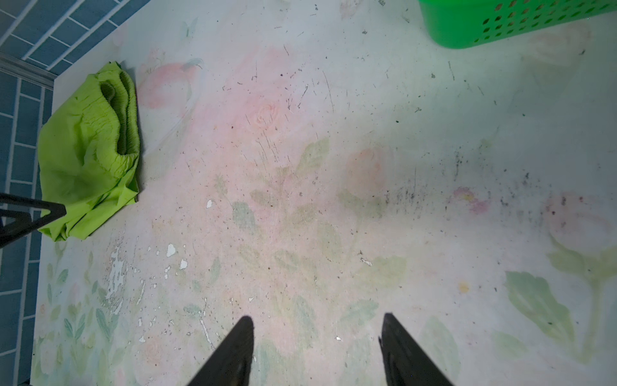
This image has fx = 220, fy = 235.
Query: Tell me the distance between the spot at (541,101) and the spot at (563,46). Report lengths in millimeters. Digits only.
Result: 42
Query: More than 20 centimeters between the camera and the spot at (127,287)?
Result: yes
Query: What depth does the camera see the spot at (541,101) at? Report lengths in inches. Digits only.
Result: 6.7
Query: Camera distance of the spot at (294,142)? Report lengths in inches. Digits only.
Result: 10.2
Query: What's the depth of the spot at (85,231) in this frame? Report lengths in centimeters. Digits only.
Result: 40.9
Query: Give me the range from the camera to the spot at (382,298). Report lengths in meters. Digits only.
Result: 0.204
